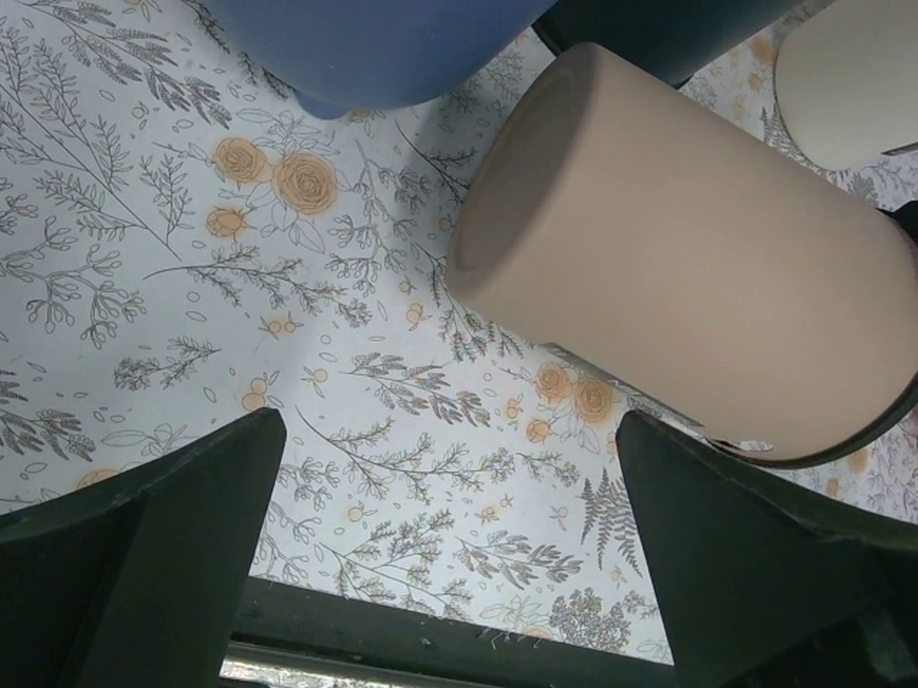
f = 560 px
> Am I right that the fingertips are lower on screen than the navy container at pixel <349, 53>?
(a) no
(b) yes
b
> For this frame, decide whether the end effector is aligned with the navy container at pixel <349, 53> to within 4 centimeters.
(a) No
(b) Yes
a
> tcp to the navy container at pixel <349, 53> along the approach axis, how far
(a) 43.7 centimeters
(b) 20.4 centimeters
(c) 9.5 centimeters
b
